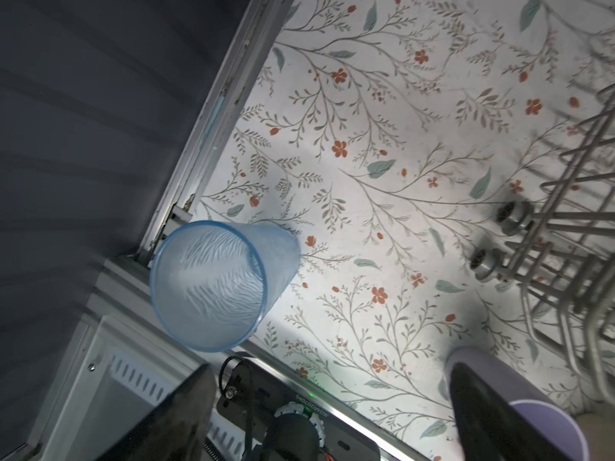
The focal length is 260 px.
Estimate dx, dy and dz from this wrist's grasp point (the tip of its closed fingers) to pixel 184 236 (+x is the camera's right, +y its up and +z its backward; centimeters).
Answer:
(-9.7, 4.7, -10.6)

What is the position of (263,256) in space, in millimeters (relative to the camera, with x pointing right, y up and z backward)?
(-30, -17, -183)

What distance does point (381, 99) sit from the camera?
0.28m

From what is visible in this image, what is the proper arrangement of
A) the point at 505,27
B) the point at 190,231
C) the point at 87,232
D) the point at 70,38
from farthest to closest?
the point at 87,232, the point at 505,27, the point at 70,38, the point at 190,231

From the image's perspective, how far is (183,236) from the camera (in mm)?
200

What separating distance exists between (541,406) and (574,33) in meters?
0.33

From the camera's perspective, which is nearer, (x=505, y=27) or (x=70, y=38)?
(x=70, y=38)

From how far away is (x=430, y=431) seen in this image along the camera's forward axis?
28.7cm

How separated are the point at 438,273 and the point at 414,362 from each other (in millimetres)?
101

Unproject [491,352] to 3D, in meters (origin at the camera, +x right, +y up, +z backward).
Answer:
(0.206, -0.127, -0.269)

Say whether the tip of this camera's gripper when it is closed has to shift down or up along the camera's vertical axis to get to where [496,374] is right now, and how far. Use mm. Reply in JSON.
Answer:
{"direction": "down", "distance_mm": 66}

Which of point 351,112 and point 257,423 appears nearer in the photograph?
point 351,112

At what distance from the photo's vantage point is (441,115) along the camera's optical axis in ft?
0.88

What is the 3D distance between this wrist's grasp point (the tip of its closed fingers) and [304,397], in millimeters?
259

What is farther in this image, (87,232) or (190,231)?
(87,232)

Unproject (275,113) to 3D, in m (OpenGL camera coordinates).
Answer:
(-0.036, 0.129, -0.307)

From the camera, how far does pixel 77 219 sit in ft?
0.98

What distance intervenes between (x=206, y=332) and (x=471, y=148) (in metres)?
0.30

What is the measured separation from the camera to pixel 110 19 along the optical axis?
9.21 inches

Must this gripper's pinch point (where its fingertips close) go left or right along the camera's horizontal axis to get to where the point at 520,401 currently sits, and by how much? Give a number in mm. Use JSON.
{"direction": "right", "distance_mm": 145}

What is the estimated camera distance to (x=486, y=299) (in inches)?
10.54

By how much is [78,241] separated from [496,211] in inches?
18.20

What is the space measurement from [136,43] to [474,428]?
35.9 centimetres

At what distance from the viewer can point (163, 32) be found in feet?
0.92

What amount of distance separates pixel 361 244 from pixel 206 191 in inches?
7.76

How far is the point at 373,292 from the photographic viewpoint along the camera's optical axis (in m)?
0.29

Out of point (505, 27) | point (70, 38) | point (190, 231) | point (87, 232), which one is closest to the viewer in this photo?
point (190, 231)
